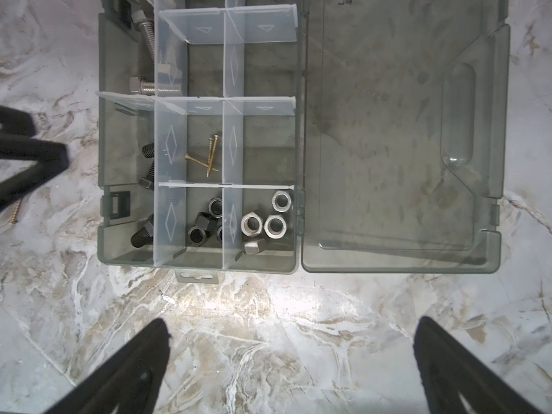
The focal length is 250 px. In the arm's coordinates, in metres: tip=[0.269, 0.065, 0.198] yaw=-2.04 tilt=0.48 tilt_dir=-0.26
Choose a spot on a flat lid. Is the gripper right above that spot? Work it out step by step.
Flat lid: pixel (385, 121)
Spot straight below the gripper: (307, 237)
Error right in the image: about 0.084 m
Error up in the image: about 0.118 m
Image right, in the arm's axes = (cos(yaw), sin(yaw)) = (cos(-2.04), sin(-2.04)) = (-0.452, -0.892)
Image up, in the arm's axes = (-sin(yaw), cos(yaw)) = (0.892, -0.452)
Move = error right * image right + error up * image up = 0.084 * (-0.452, -0.892) + 0.118 * (0.892, -0.452) = (0.067, -0.128) m
Goal = tip + move = (0.269, 0.065) + (0.067, -0.128) = (0.336, -0.063) m
Distance to move = sqrt(0.067^2 + (-0.128)^2) = 0.144 m
Lined up (within 0.02 m)? 0.144 >= 0.02, so no
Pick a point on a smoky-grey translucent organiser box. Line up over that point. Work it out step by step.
Smoky-grey translucent organiser box: pixel (104, 121)
Spot straight below the gripper: (307, 237)
Error right in the image: about -0.196 m
Error up in the image: about 0.113 m
Image right, in the arm's axes = (cos(yaw), sin(yaw)) = (cos(-2.04), sin(-2.04)) = (-0.452, -0.892)
Image up, in the arm's axes = (-sin(yaw), cos(yaw)) = (0.892, -0.452)
Move = error right * image right + error up * image up = -0.196 * (-0.452, -0.892) + 0.113 * (0.892, -0.452) = (0.189, 0.124) m
Goal = tip + move = (0.269, 0.065) + (0.189, 0.124) = (0.458, 0.189) m
Distance to move = sqrt(0.189^2 + 0.124^2) = 0.226 m
Lined up before moving (within 0.02 m)? 0.226 >= 0.02, so no
